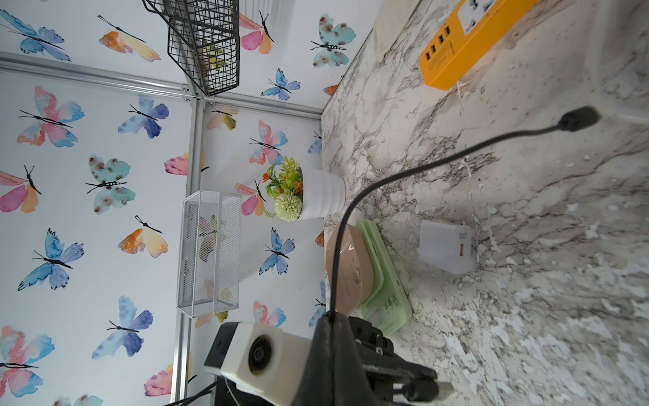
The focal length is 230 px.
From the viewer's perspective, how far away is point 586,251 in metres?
0.170

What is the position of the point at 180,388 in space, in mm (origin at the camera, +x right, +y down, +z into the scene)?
(-365, 434, 566)

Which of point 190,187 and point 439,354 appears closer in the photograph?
point 439,354

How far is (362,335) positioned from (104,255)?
0.728 meters

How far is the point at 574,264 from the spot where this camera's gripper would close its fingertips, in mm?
209

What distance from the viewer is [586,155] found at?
0.560 ft

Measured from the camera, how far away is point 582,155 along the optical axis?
17.3cm

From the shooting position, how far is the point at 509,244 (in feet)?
0.718

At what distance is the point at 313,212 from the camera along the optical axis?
1.793 feet

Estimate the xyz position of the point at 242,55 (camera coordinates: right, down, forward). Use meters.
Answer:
(-0.215, -0.349, 0.582)

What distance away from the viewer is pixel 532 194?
0.666 feet

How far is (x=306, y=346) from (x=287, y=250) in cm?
59.9

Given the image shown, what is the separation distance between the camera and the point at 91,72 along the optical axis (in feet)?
2.004

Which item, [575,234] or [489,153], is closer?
[575,234]

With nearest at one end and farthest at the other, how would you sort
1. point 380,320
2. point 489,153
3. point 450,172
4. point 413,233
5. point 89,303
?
point 489,153, point 450,172, point 413,233, point 380,320, point 89,303

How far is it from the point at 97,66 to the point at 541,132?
3.086 feet

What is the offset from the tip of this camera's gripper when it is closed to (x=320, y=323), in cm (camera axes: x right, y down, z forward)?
(-0.3, -0.6, -0.6)

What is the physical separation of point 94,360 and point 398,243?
778 millimetres

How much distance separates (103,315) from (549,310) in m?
0.869

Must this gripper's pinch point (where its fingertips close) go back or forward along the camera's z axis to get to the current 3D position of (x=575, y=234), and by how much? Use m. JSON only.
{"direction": "forward", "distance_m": 0.081}

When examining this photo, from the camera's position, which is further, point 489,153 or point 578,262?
point 489,153

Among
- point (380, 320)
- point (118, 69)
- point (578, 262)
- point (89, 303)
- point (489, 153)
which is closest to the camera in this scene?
point (578, 262)

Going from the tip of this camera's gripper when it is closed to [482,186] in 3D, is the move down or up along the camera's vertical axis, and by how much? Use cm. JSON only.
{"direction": "up", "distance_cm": 6.6}

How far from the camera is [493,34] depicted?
22.6cm

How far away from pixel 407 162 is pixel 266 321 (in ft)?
2.009

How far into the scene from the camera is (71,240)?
0.577 metres

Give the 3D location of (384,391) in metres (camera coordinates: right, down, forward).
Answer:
(0.042, 0.129, 0.165)
